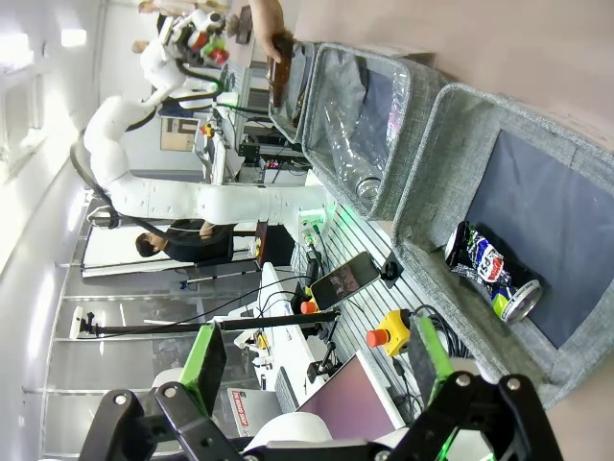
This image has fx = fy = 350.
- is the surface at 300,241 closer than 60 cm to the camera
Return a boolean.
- False
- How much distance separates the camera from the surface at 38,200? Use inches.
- It's about 107.1 in away.
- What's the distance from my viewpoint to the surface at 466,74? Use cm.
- The surface at 466,74 sits about 39.8 cm away.
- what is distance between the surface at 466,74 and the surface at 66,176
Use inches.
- About 176.0 in.
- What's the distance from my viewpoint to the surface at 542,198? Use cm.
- Maybe 30.7 cm.
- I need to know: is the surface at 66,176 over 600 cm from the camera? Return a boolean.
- False
